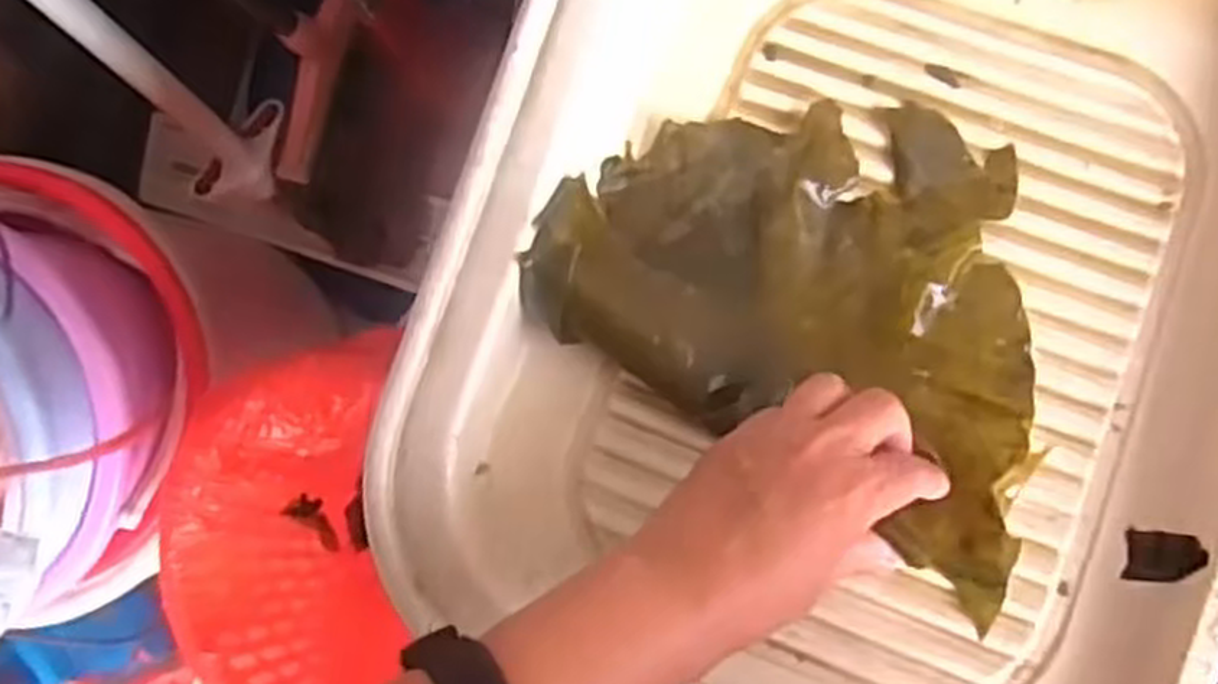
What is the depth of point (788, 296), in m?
0.456
